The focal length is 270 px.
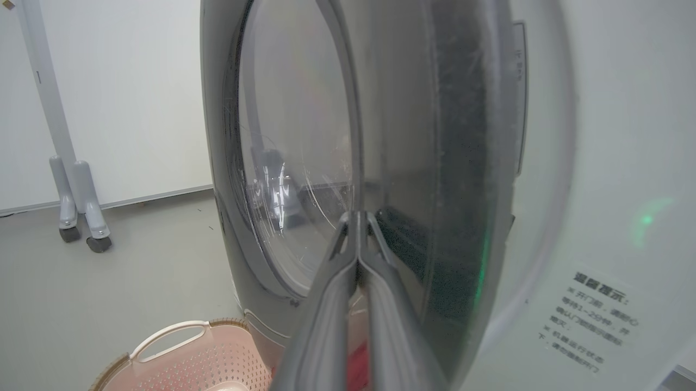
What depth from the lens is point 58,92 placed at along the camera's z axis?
726 mm

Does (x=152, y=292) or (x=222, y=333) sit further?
(x=152, y=292)

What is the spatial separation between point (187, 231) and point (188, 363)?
2.099ft

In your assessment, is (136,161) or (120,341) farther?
(136,161)

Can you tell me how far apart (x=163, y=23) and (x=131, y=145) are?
416 mm

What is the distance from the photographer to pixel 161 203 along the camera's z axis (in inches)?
44.56

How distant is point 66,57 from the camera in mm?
718

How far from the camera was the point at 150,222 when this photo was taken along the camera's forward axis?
0.983 m

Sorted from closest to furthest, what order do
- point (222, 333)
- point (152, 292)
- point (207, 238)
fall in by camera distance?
point (222, 333) < point (152, 292) < point (207, 238)

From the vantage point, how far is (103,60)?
0.775m

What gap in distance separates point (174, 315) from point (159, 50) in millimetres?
853

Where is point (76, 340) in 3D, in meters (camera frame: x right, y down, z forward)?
(-0.537, 0.250, 0.508)

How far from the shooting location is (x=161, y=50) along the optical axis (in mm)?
872

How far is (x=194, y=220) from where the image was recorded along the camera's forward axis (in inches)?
40.13

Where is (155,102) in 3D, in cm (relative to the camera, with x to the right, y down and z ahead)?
(-65.0, -38.9, 90.1)

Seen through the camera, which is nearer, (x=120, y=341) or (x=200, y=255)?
(x=120, y=341)

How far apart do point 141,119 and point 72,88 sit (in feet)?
0.605

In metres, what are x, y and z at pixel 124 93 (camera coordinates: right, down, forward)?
(-0.709, -0.395, 0.834)

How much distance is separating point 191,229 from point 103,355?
0.524 metres

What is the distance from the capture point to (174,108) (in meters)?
0.943

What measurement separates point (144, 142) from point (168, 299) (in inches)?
23.16

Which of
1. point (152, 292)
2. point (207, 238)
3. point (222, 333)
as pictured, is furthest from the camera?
point (207, 238)

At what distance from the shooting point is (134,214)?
1.028 meters
